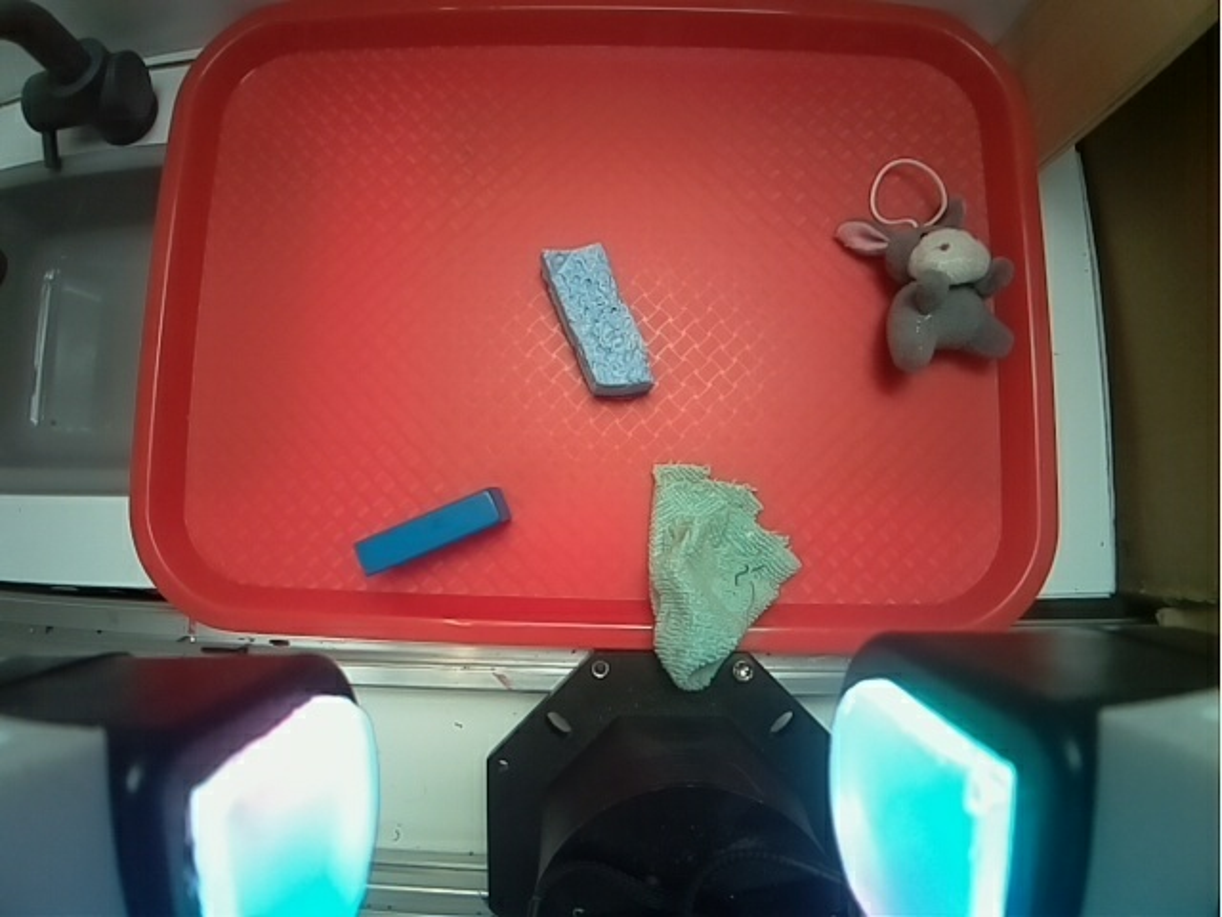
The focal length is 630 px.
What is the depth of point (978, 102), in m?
0.292
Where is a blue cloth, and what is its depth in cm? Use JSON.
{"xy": [711, 570], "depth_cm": 26.8}
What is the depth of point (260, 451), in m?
0.291
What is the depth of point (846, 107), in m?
0.297
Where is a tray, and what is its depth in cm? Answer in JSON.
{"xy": [163, 383], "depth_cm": 28.2}
